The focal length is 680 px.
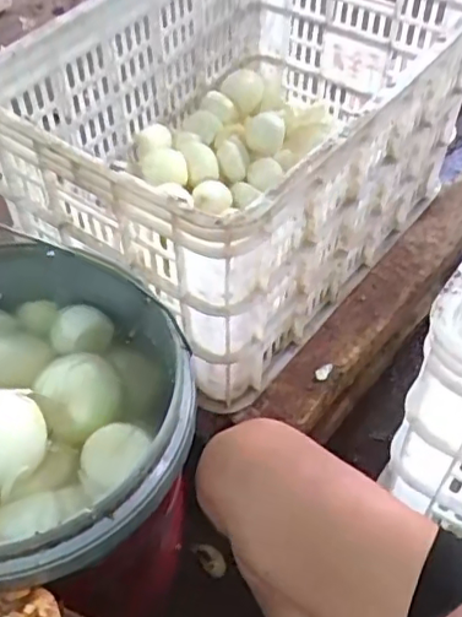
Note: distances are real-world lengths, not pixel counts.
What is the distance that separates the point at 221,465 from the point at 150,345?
0.490 ft

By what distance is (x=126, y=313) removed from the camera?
62.7cm

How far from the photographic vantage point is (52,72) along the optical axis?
0.74 meters

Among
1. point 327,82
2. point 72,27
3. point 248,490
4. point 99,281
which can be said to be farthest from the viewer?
point 327,82

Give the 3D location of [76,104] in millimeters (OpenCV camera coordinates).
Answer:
(-173, -225, 781)

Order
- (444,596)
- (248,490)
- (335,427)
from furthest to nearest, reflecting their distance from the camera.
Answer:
(335,427) → (248,490) → (444,596)

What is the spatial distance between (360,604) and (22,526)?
0.26 m

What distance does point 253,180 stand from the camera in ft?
2.91

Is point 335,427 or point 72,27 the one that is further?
point 335,427

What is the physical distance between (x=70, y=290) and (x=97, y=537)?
242 mm

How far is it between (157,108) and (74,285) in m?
0.35

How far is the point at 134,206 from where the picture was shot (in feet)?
1.92

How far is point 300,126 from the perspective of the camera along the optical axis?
0.96 metres

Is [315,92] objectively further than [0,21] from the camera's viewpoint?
No

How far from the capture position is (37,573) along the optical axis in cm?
47.0

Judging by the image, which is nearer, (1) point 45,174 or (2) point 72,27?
(1) point 45,174

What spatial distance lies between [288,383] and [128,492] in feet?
1.06

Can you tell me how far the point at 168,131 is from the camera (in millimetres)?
904

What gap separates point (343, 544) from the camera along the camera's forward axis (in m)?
0.48

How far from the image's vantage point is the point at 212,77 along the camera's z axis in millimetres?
934

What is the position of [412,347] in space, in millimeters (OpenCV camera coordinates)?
(260, 57, 985)

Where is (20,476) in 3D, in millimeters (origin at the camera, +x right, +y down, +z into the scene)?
(-173, 137, 543)

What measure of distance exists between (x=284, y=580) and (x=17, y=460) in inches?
8.92
